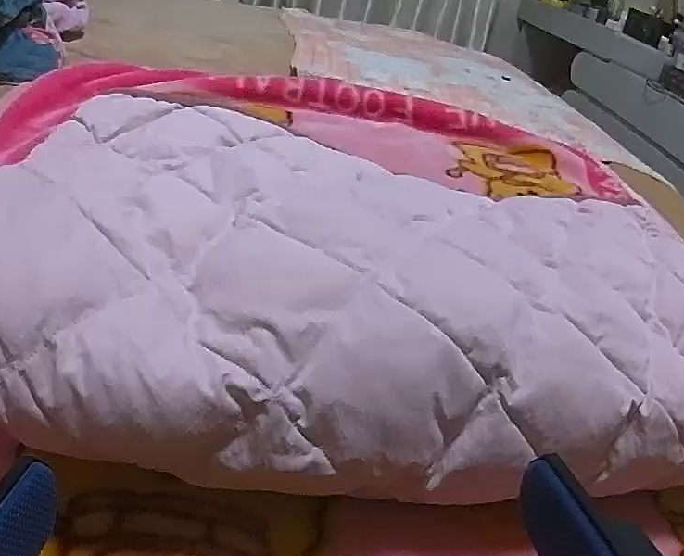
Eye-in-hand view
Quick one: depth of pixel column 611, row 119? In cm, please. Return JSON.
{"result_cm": 207.2}
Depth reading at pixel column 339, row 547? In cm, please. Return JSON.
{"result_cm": 24.6}
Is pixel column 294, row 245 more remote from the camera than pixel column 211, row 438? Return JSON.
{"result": true}
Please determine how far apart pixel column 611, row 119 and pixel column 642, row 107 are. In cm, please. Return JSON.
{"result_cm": 18.7}
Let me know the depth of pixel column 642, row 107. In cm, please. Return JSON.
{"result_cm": 189.5}
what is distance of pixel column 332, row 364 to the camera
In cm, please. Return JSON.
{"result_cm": 22.3}
